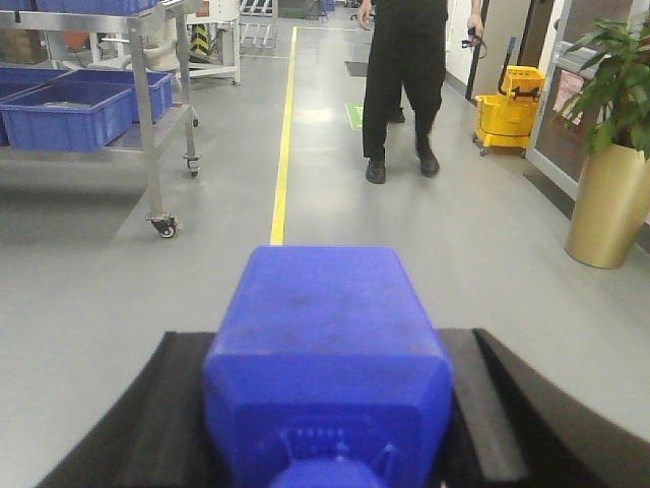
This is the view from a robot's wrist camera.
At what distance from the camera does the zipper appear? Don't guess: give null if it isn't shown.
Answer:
null
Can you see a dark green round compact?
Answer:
No.
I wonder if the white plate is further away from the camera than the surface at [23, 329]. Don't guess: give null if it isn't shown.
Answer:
null
